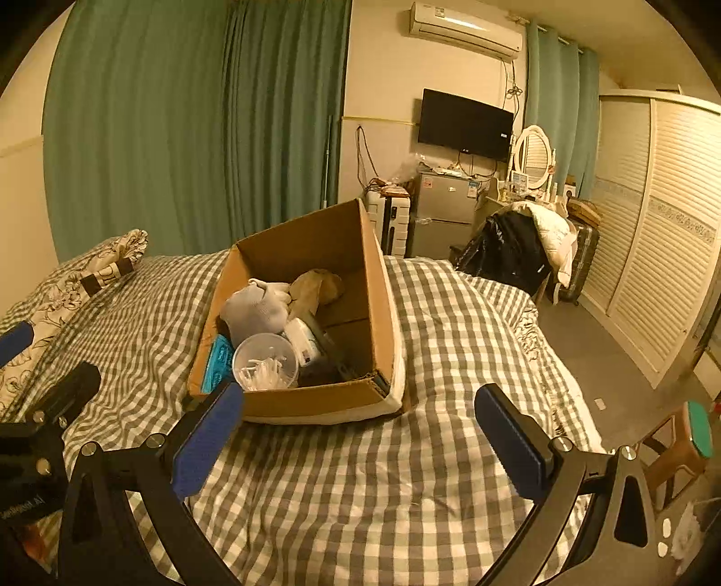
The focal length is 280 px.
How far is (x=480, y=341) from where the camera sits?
0.279 meters

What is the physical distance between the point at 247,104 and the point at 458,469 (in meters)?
2.366

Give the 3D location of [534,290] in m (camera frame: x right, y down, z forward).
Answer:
(0.754, -0.049, 1.034)

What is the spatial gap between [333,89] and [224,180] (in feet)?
3.617

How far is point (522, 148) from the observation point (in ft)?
5.316

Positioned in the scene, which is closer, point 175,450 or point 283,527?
point 175,450

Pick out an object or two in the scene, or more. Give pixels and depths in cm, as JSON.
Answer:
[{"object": "curtains", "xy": [198, 126], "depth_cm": 131.8}]

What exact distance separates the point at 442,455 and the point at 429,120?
2.051 meters

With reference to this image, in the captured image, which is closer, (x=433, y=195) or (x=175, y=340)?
(x=175, y=340)

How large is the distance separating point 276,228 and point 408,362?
22.4cm

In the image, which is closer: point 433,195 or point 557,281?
point 557,281

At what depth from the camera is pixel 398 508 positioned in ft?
0.521

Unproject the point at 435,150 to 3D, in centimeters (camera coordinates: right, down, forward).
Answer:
(55.3, -110.5, 176.0)

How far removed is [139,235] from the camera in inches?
17.54

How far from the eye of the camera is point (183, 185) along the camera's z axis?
1.335 m

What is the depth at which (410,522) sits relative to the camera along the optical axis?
0.463ft

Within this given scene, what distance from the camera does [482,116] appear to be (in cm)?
155.0

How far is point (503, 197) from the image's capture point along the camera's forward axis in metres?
1.686
